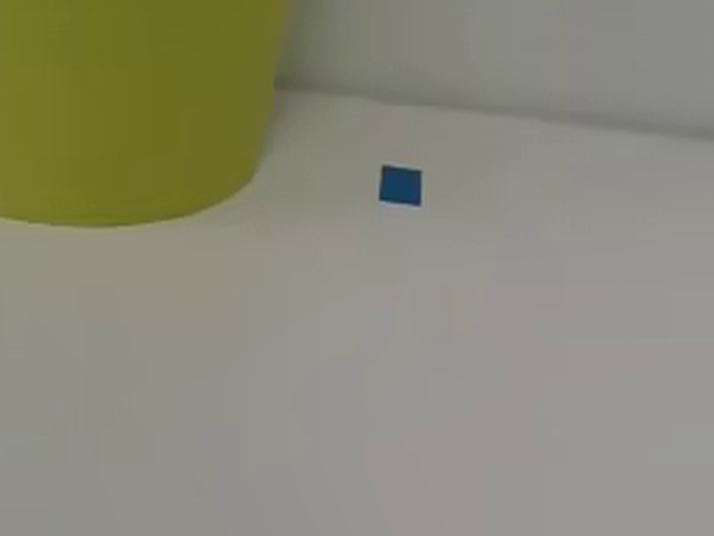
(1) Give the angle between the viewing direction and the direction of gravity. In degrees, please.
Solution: 61
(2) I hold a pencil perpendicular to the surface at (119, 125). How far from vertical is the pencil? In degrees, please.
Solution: 86
